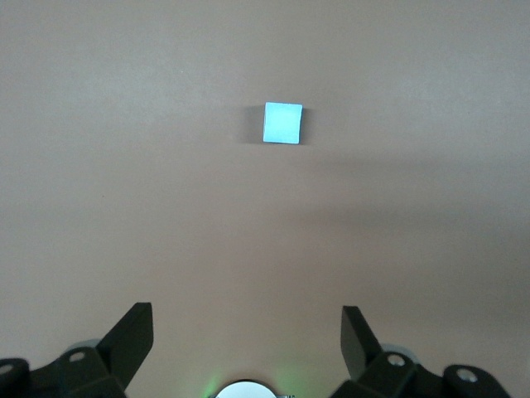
The camera sees the light blue block at (x=282, y=116) at a depth of 510 millimeters.
Side to side, the width of the light blue block at (x=282, y=116) is about 58 millimeters.
